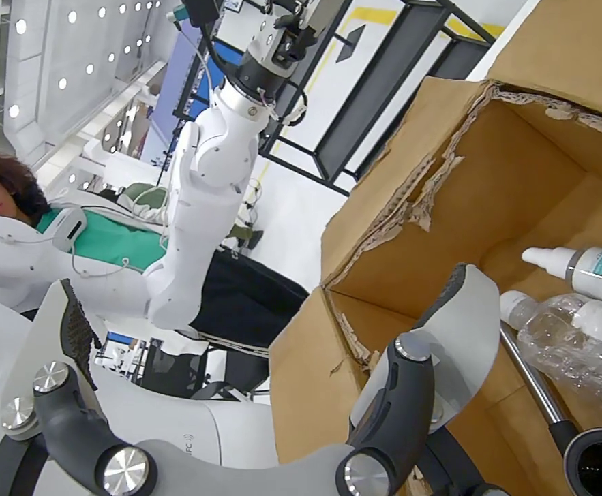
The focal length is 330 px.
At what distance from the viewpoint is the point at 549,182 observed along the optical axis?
0.33 m

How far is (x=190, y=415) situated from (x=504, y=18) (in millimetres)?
1855

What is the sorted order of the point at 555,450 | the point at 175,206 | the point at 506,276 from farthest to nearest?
the point at 175,206 → the point at 506,276 → the point at 555,450

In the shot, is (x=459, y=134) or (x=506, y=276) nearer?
(x=459, y=134)

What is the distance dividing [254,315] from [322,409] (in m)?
0.74

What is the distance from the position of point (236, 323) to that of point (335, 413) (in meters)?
0.76

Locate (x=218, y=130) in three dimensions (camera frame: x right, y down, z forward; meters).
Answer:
(-0.114, -0.156, 0.422)

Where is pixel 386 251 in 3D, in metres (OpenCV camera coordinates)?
(0.085, 0.004, 0.358)

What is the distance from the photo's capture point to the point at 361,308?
385mm

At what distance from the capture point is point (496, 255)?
377mm

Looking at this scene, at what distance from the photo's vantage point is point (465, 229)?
0.35 metres

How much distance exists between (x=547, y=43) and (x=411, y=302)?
0.28 metres

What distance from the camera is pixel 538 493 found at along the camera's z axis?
0.28 metres

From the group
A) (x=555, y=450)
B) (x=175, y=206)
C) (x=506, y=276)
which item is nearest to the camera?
(x=555, y=450)

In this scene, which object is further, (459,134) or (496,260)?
(496,260)

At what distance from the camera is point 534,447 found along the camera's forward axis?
0.29m

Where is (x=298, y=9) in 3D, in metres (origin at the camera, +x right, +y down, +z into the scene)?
(-0.005, -0.276, 0.373)

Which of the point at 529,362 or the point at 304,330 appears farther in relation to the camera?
the point at 304,330

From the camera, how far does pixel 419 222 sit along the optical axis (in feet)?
1.11

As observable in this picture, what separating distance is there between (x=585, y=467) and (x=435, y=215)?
0.22 metres

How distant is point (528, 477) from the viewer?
288mm

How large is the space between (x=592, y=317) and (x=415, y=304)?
175 mm

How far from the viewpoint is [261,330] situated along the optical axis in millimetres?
1038
